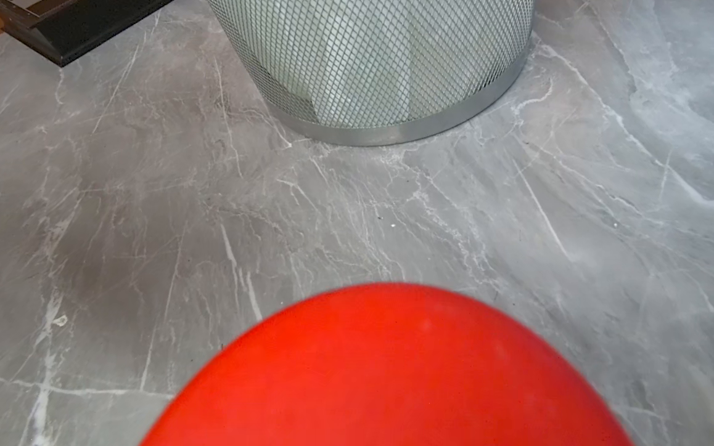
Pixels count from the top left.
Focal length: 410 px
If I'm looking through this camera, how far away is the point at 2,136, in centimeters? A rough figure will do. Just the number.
38

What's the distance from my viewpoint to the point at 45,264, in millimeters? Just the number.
277

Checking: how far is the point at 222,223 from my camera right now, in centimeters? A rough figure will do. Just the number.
26

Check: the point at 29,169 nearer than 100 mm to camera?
no

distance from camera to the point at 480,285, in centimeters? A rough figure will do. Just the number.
20

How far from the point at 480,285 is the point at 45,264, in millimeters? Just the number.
256

